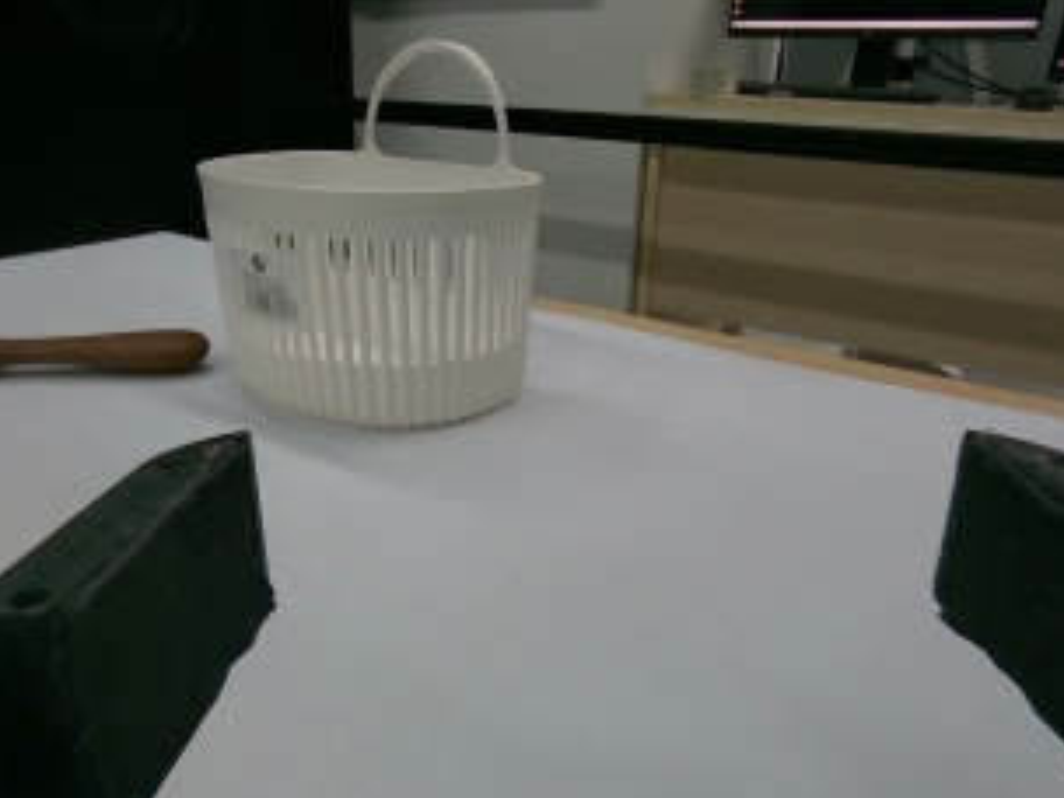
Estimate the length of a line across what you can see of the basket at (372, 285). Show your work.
True size ≈ 13.7 cm
Opposite edges: (219, 273), (535, 212)
Apparent size = √((535 - 219)² + (273 - 212)²) = 322 px
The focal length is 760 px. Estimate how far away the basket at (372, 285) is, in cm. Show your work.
Distance = focal length × true size / apparent size = 760 × 13.7 / 322 = 32.3 cm
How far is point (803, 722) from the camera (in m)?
0.185
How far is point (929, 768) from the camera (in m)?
0.173
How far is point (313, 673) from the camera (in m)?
0.194
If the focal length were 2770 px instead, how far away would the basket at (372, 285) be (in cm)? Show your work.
Distance = focal length × true size / apparent size = 2770 × 13.7 / 322 = 117.9 cm
